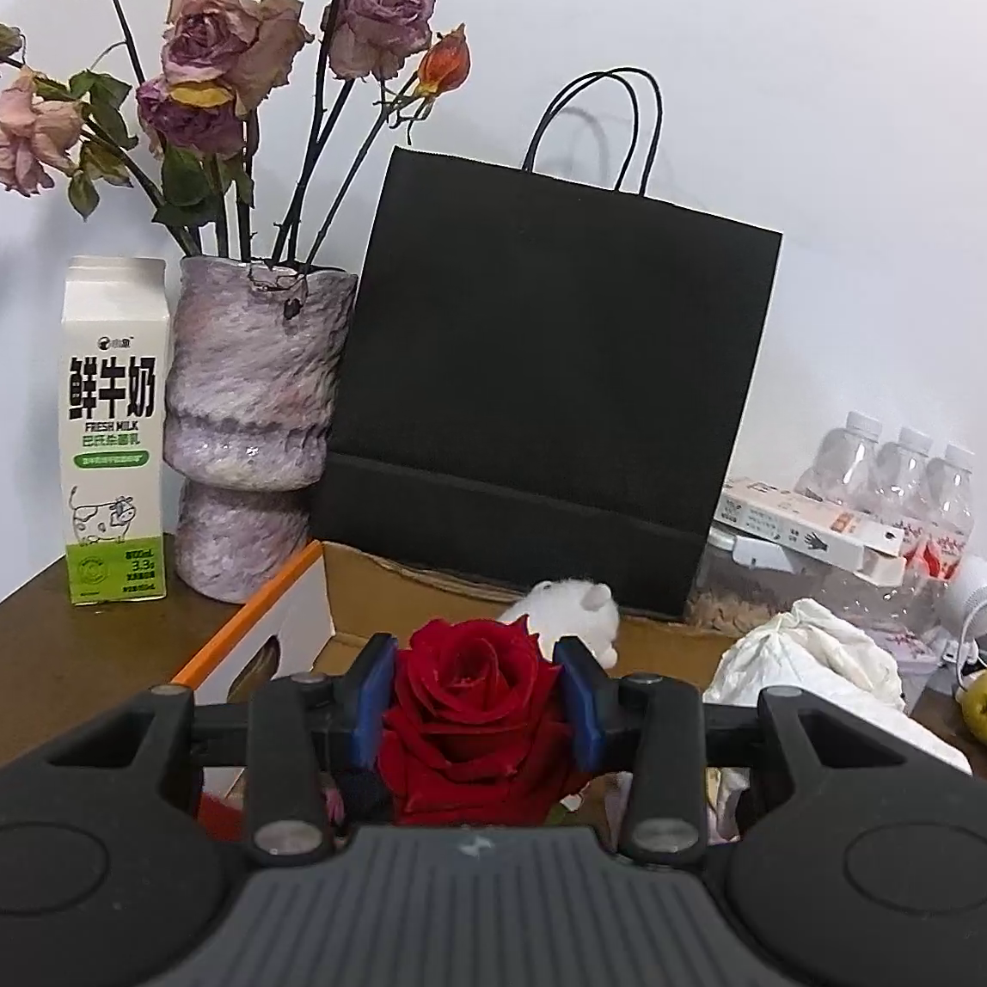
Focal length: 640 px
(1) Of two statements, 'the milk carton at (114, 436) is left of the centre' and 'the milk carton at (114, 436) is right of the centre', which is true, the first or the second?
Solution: The first
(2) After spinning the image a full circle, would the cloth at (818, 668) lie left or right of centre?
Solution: Right
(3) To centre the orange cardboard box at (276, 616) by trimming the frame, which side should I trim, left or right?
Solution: Right
